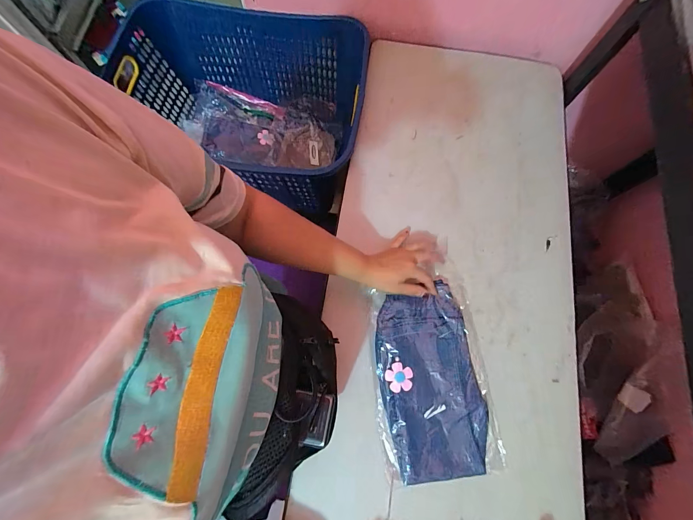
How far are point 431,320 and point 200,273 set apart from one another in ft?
1.351

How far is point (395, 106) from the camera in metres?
0.646

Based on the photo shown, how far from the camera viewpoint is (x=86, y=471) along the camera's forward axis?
0.158 metres

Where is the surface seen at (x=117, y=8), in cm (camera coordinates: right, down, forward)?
(-91.9, -101.2, 122.4)

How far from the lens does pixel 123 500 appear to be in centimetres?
16.2

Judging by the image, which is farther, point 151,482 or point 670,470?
point 670,470

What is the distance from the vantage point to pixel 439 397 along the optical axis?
49.5 centimetres

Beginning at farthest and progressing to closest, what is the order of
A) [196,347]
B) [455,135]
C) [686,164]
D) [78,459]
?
[686,164] > [455,135] > [196,347] > [78,459]

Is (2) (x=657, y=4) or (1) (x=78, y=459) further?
(2) (x=657, y=4)

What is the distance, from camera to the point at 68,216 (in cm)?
16.4

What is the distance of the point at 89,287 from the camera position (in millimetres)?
165

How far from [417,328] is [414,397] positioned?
11.0cm

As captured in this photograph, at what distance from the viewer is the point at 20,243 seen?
0.486 feet

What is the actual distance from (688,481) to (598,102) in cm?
92.9

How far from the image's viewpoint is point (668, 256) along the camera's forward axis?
2.724 feet

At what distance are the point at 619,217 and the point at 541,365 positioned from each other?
0.691m

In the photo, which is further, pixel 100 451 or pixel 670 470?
pixel 670 470

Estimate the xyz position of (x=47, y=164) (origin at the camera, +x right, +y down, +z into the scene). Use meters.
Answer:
(-0.163, -0.052, 0.167)

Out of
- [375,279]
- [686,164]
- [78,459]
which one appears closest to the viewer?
[78,459]

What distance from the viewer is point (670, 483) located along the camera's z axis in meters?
0.751

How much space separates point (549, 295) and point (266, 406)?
50.6cm

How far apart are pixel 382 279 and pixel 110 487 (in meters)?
0.368

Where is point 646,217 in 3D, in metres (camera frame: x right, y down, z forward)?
(0.841, -0.118, 0.854)
